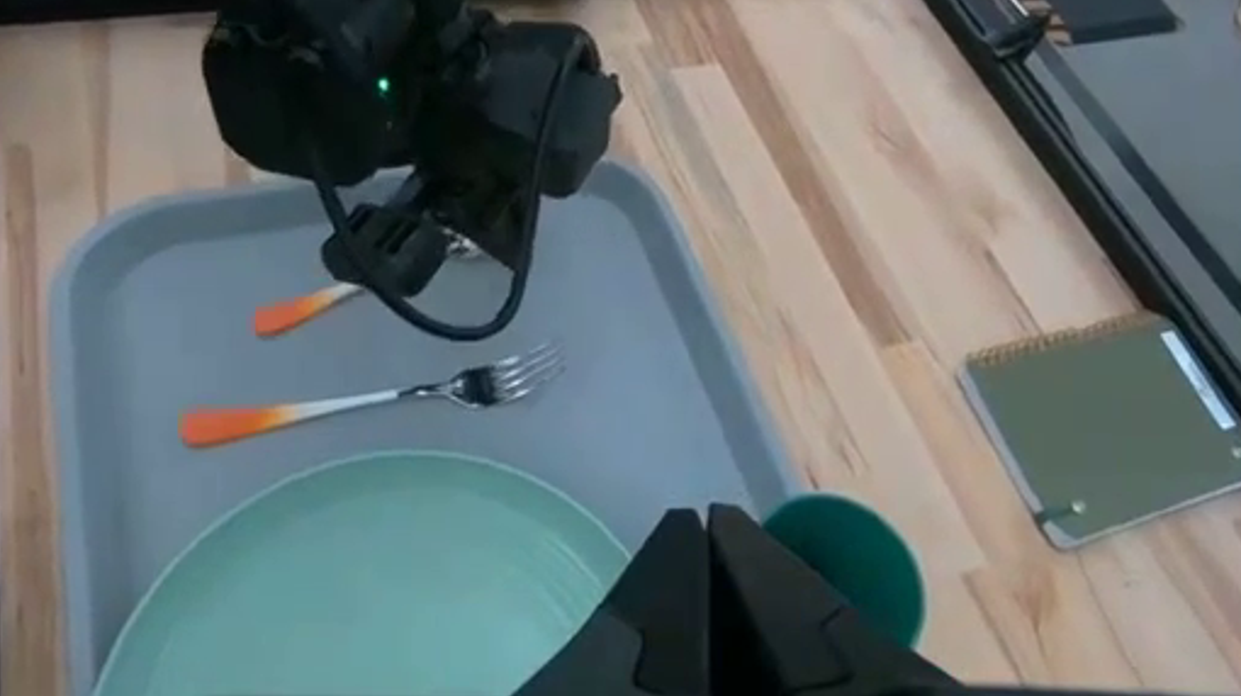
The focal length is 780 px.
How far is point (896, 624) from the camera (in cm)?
33.6
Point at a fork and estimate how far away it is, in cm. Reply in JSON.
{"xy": [495, 383], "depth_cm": 46.1}
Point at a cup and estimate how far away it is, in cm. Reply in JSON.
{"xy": [830, 529], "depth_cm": 35.3}
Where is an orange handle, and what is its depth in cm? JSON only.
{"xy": [208, 427], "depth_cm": 42.1}
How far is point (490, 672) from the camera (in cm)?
38.2
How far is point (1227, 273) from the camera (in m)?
1.856
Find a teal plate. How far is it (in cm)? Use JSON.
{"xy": [407, 573], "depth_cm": 39.3}
